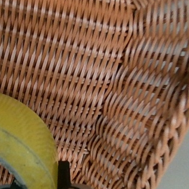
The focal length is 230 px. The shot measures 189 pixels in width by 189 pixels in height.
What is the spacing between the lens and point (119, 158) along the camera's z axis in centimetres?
17.8

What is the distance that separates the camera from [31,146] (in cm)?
11.4

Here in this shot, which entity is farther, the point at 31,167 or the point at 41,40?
the point at 41,40

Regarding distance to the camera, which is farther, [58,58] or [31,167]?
[58,58]

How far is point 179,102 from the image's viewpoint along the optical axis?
0.477ft

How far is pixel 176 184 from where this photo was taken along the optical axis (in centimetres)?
24.1

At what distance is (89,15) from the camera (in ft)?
0.563

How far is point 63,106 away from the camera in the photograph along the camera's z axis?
193mm

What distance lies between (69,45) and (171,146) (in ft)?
0.327

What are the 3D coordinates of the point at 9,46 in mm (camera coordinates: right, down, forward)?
(-66, -37, 170)

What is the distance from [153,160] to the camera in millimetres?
156

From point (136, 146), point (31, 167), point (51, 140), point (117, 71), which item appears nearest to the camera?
point (31, 167)

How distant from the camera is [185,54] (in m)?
0.146

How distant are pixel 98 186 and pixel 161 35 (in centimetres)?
12.7

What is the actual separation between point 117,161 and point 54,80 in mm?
79

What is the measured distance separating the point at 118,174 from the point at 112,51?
0.093m

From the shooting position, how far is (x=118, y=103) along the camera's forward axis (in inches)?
7.35

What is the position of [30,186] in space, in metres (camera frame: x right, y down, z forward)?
(-0.033, 0.047, 0.115)

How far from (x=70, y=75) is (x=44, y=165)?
8.6cm

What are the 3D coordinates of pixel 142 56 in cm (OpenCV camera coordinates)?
(3.4, -2.7, 17.3)

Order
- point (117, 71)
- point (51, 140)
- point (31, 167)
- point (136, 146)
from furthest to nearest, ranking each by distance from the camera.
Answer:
1. point (117, 71)
2. point (136, 146)
3. point (51, 140)
4. point (31, 167)

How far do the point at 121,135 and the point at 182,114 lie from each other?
5.0 centimetres

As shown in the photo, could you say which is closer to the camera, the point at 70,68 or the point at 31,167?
the point at 31,167
